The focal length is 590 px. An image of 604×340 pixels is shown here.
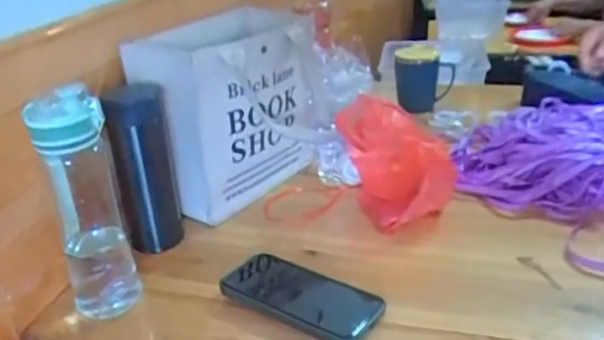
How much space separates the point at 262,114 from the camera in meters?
0.764

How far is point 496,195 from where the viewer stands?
30.56 inches

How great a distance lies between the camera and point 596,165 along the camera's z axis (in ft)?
2.410

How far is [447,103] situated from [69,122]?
0.861 m

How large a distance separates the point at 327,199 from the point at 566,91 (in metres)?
0.519

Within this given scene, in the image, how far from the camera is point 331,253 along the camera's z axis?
0.690 m

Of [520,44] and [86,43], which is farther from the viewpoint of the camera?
[520,44]

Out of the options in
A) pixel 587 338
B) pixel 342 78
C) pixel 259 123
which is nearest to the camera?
pixel 587 338

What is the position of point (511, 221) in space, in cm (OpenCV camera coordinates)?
(25.8, 6.4, 72.3)

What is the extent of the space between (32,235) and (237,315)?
0.776 ft

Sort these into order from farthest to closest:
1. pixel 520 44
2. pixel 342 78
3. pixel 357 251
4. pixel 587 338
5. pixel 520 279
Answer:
1. pixel 520 44
2. pixel 342 78
3. pixel 357 251
4. pixel 520 279
5. pixel 587 338

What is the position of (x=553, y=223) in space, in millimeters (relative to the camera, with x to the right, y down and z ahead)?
(304, 65, 711)

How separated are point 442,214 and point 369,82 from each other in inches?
17.85

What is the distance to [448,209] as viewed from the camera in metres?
0.760

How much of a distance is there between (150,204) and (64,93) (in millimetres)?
204

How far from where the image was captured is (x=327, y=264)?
2.184ft

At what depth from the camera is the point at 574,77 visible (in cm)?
104.5

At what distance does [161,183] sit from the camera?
0.707 metres

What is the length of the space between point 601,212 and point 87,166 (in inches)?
23.73

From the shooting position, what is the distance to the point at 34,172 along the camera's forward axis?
604 mm

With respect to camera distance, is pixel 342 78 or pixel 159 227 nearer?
pixel 159 227

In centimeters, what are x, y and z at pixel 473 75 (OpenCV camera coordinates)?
(49.0, -27.1, 168.3)

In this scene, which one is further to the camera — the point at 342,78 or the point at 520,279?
the point at 342,78
